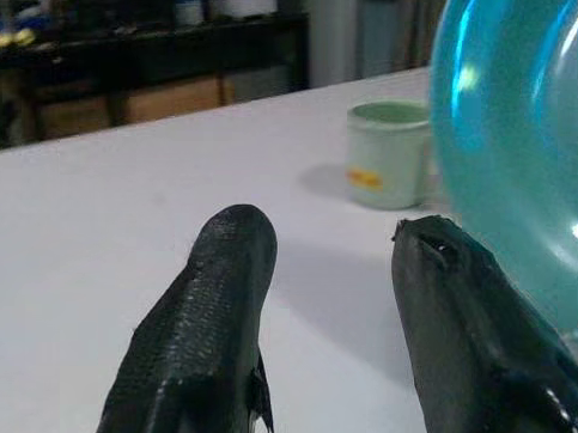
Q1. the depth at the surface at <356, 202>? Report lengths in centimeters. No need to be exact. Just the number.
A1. 42

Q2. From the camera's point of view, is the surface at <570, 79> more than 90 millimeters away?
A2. yes

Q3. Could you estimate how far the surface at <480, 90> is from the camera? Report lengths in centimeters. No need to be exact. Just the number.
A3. 22

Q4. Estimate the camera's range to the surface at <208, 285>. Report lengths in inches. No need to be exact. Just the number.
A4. 3

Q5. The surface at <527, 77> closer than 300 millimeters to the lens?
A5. yes

